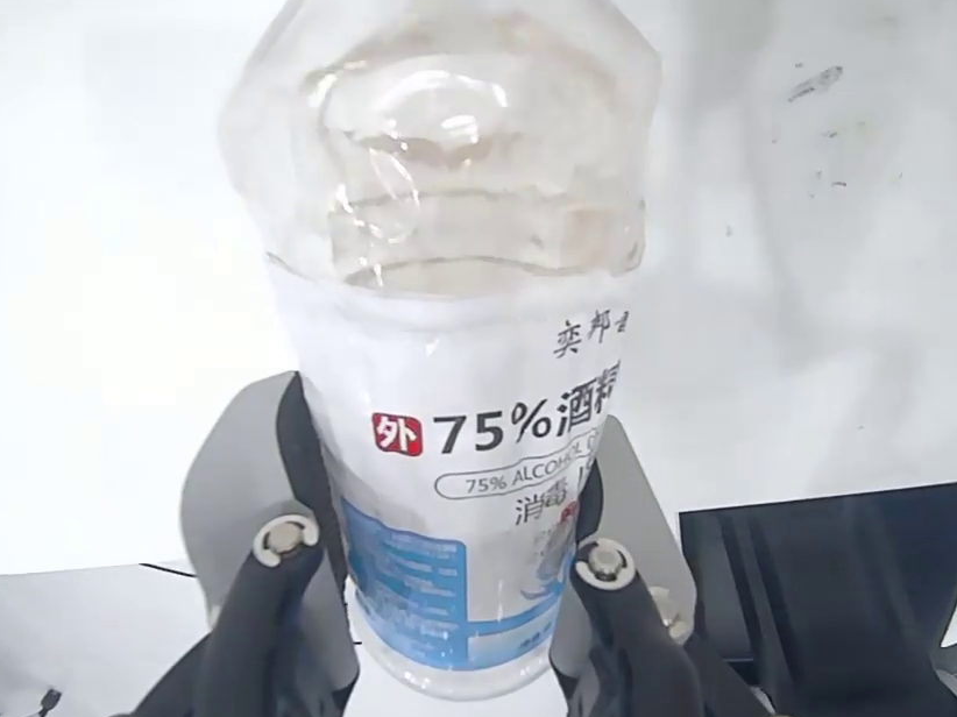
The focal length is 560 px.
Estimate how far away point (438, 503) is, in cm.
8.9
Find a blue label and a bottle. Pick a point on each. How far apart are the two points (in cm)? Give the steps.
Blue label: at (409, 579), depth: about 10.3 cm
Bottle: at (434, 130), depth: about 6.3 cm
Difference in the image plane: about 6.2 cm
Depth difference = 10.3 - 6.3 = 4.0 cm
Distance = sqrt(difference in the image plane^2 + depth difference^2) = sqrt(6.2^2 + 4.0^2) = 7.4 cm
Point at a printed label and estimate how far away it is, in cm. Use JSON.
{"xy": [460, 417], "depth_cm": 7.9}
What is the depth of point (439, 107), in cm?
6.2
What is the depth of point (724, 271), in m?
0.164
